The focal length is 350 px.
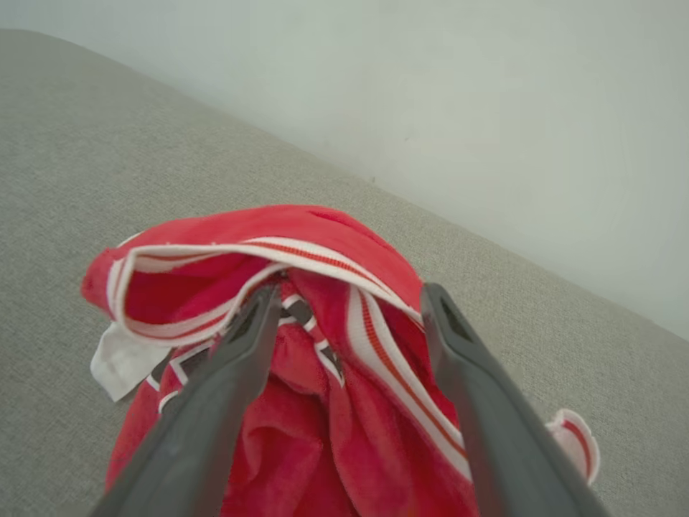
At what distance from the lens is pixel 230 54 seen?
21.68 inches

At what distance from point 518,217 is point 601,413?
323 millimetres

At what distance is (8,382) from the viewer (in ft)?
0.568

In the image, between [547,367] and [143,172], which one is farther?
[143,172]

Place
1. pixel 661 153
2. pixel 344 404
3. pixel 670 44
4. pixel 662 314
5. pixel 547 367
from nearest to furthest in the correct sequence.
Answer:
pixel 344 404 < pixel 547 367 < pixel 670 44 < pixel 661 153 < pixel 662 314

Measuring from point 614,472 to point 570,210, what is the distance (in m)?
0.356

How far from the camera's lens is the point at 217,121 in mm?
395

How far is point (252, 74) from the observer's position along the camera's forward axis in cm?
55.3

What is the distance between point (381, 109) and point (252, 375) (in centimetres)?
48.5

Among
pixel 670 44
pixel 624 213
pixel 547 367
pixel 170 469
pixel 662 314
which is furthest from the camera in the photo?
pixel 662 314

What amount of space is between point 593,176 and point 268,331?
490mm

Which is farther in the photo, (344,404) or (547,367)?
(547,367)

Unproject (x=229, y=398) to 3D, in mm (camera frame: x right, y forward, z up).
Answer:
(-24, 72, -29)

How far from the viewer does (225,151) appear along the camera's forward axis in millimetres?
348

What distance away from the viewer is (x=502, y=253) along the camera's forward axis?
0.362 meters

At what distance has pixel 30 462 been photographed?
154mm

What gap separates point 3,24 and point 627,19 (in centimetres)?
105.6

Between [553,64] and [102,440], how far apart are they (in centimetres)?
52.1

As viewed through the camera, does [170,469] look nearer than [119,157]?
Yes

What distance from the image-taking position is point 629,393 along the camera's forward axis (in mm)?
255

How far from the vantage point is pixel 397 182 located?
1.797 ft

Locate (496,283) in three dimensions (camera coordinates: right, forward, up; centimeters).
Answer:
(13.8, 30.8, -2.2)

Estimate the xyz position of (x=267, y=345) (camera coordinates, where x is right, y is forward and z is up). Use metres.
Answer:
(-0.021, 0.093, -0.023)
